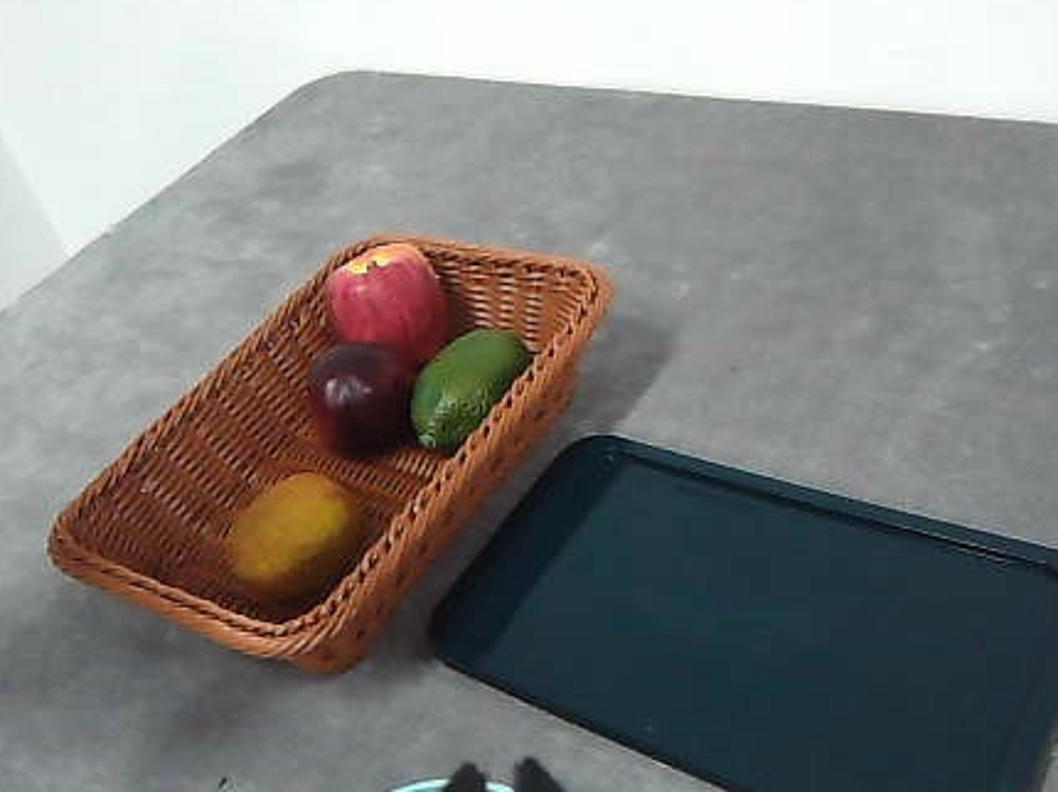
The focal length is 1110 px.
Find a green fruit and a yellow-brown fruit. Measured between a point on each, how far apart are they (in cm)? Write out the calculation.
Green fruit: pixel (468, 387), depth ~ 57.9 cm
Yellow-brown fruit: pixel (296, 534), depth ~ 54.0 cm
Gap across the image ~ 11.3 cm
Depth gap = 57.9 - 54.0 = 3.9 cm
Straight-line distance = sqrt(gap across the image**2 + depth gap**2) = sqrt(11.3**2 + 3.9**2) = 12.0 cm
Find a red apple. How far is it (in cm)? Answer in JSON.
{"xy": [389, 298], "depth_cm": 62.4}
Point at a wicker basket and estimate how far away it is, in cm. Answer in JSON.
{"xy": [183, 500], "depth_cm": 61.1}
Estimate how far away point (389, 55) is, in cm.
100.6
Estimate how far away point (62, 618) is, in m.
0.606
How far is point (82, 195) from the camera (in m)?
1.414
